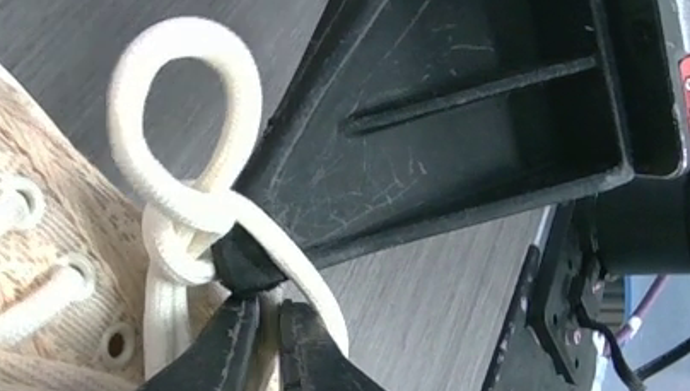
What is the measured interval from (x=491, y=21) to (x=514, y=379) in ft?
0.909

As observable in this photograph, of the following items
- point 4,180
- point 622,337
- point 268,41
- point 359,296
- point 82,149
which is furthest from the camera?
point 622,337

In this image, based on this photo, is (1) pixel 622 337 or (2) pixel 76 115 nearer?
(2) pixel 76 115

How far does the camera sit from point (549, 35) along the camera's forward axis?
0.488ft

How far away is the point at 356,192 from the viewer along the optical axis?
5.60 inches

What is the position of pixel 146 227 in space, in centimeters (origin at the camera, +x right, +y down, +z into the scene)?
(-3.6, 0.6, 13.0)

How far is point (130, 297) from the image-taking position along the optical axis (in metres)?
0.128

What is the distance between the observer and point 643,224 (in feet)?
1.427

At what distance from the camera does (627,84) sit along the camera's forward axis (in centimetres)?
14.2

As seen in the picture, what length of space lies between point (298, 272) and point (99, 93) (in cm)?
9.0

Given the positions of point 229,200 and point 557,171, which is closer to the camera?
point 229,200

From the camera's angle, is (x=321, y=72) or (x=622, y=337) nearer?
(x=321, y=72)

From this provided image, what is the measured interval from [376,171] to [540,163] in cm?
3.5

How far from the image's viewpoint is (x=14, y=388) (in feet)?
0.335

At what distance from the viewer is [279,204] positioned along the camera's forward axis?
0.137m

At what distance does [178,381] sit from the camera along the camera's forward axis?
0.095 m

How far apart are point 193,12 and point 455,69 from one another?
10.5cm

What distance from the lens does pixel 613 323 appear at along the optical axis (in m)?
0.481

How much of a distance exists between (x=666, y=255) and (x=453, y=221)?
13.05 inches

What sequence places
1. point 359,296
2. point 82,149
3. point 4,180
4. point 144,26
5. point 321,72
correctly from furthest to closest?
point 359,296
point 144,26
point 82,149
point 321,72
point 4,180

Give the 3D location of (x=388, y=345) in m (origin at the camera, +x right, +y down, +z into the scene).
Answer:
(0.017, 0.060, 0.294)

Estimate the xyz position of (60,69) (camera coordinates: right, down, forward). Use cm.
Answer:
(-7.2, -3.2, 18.2)

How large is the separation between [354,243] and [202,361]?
0.046m
